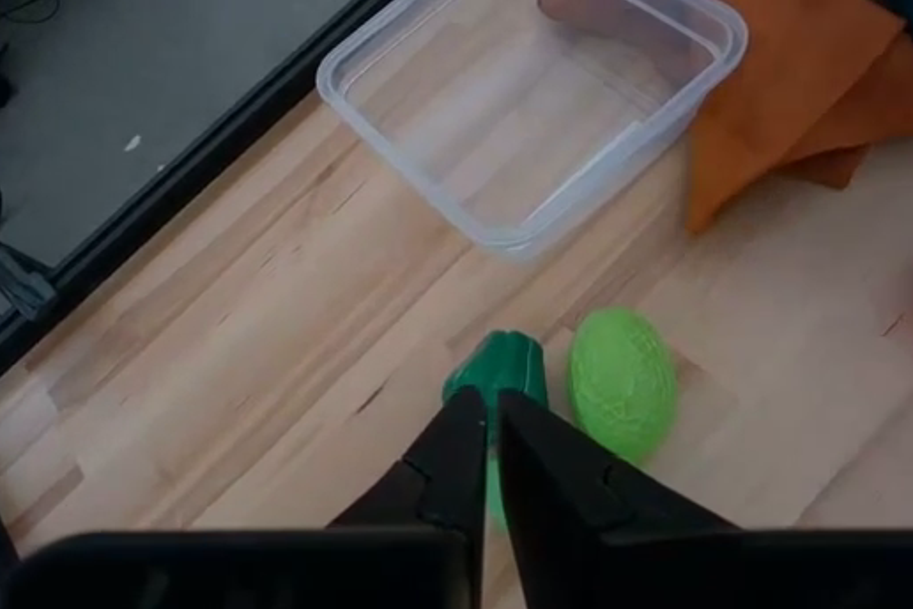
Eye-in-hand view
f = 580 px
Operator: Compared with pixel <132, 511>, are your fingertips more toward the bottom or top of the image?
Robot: top
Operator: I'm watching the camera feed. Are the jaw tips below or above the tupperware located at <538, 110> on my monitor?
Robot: below
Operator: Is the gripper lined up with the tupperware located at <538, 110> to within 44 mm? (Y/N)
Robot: N
